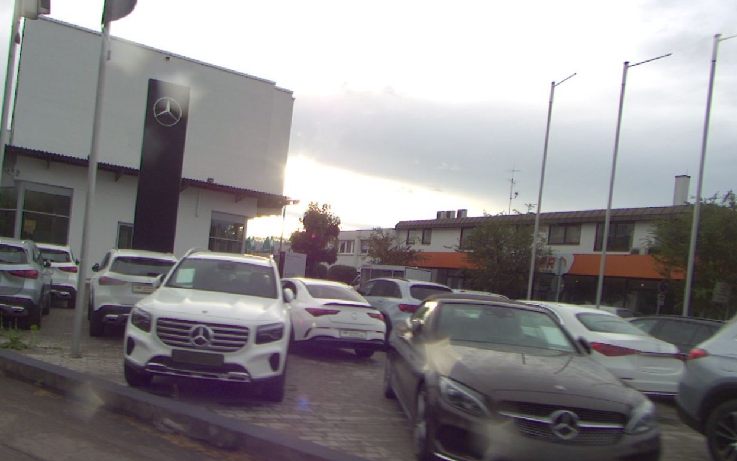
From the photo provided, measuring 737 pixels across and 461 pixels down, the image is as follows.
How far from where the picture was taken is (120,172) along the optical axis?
85.8ft

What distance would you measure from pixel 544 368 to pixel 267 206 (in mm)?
27641

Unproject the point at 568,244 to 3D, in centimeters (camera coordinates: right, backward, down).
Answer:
(1286, -4009, 101)

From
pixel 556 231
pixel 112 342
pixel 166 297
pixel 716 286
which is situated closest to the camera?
pixel 166 297

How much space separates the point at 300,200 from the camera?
30.4 metres

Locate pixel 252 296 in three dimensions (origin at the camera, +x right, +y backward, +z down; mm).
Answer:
(-1412, -6911, 762)

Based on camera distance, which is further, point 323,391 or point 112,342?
point 112,342

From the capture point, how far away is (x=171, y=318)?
574 centimetres

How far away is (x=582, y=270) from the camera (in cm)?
3729

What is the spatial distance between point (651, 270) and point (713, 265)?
7.81 metres

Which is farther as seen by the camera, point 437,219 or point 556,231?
point 437,219

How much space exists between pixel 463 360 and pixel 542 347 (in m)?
1.22

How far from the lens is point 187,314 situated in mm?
5789

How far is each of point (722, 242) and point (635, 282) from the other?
1360 centimetres

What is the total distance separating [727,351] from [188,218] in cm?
2589

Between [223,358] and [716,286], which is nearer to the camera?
[223,358]

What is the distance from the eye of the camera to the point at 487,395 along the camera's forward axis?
4395mm

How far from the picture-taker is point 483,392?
441 centimetres

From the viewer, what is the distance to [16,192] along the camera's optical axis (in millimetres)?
27147

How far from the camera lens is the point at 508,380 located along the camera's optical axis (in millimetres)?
4444

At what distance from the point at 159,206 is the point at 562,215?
99.5 feet

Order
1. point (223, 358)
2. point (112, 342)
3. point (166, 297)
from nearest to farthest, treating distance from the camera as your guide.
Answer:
1. point (223, 358)
2. point (166, 297)
3. point (112, 342)

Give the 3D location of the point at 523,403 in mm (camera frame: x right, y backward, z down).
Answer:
(1118, -4325, 1220)
